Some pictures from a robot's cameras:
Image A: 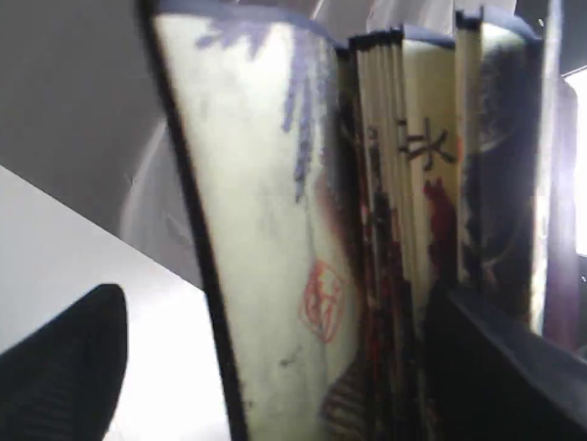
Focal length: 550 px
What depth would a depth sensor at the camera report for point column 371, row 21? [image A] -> 132.7 cm
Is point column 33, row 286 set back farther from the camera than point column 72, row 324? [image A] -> yes
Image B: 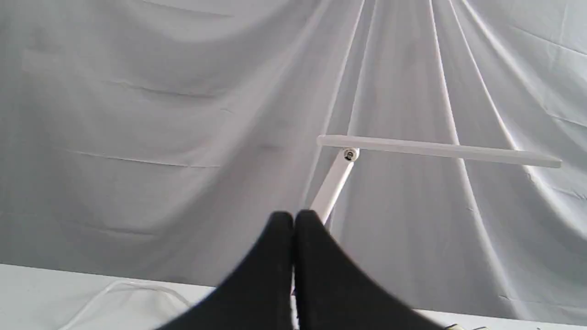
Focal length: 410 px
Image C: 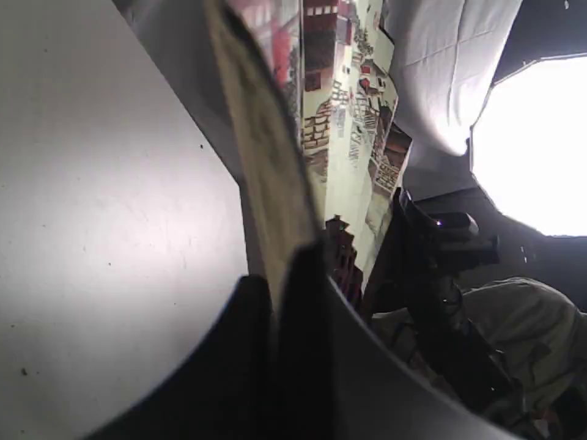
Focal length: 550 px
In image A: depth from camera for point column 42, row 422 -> 7.9 cm
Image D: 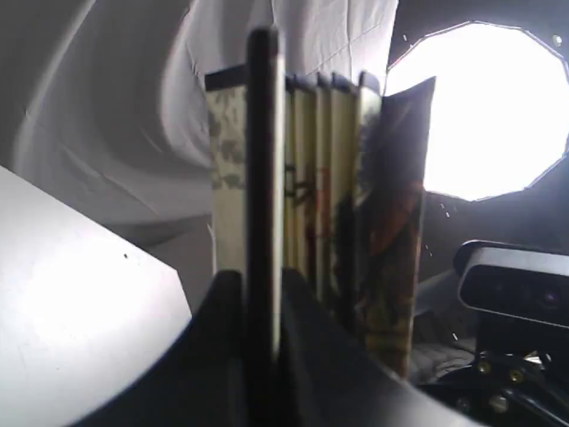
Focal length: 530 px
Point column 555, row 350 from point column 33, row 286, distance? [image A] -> 27.6 cm
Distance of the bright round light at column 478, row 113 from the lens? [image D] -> 241.8 cm
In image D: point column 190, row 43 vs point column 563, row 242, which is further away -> point column 563, row 242
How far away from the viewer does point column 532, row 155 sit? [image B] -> 48.5 cm
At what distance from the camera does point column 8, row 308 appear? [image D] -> 32.0 cm
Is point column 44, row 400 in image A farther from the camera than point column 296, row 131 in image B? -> no
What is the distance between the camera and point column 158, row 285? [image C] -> 45.7 cm
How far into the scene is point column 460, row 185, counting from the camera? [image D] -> 245.9 cm
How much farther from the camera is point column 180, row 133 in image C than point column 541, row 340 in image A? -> 50.8 cm
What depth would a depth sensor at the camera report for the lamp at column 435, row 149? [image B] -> 51.8 cm
